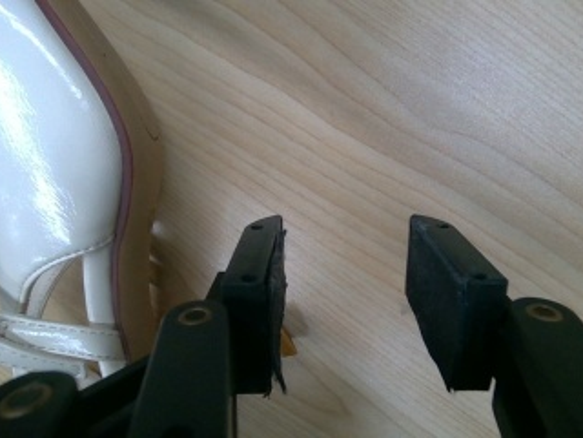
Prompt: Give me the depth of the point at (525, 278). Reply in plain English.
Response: Along the camera's viewing axis, the point at (525, 278) is 160 mm out.

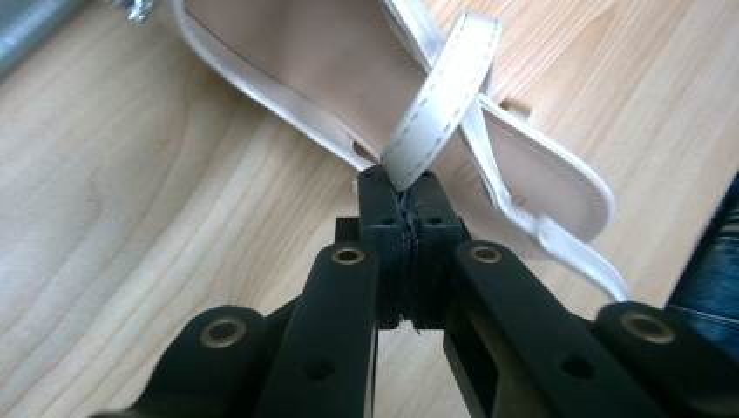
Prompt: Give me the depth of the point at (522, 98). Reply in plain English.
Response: Along the camera's viewing axis, the point at (522, 98) is 197 mm out.

